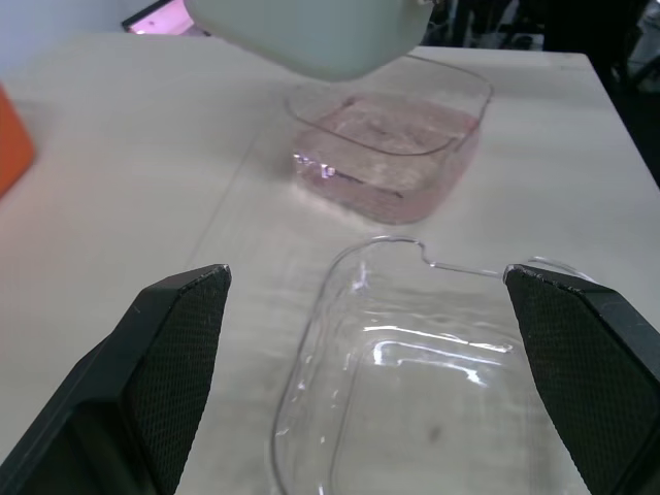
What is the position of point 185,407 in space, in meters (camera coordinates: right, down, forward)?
(-0.026, 0.029, 0.072)

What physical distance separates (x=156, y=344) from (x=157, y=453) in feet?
0.056

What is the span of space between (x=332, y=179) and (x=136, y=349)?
0.965ft

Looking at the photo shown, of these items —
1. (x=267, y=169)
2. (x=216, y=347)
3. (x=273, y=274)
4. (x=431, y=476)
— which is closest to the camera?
(x=216, y=347)

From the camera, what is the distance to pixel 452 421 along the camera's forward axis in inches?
9.10

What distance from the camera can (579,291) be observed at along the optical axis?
7.5 centimetres

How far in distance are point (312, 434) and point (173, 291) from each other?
18.2 centimetres

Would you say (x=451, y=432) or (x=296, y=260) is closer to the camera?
(x=451, y=432)

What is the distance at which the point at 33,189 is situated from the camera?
381mm

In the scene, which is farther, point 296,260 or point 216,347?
point 296,260

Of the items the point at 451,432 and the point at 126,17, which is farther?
the point at 126,17

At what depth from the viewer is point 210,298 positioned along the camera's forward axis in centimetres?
8.8

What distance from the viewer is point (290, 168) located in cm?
38.8

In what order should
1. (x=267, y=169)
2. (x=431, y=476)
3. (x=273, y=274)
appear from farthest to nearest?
(x=267, y=169) → (x=273, y=274) → (x=431, y=476)

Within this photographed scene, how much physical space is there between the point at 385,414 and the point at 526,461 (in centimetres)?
7.8

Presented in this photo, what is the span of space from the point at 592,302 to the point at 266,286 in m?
0.245

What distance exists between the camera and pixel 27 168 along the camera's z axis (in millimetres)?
395

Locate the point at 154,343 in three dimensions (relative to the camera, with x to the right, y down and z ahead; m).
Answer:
(-0.028, 0.015, 0.063)

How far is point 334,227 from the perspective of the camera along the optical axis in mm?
335

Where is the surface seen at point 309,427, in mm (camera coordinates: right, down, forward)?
(-12, 103, 229)

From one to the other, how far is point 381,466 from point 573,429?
0.166m

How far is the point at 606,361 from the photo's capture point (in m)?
0.065

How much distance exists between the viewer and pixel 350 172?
13.64 inches
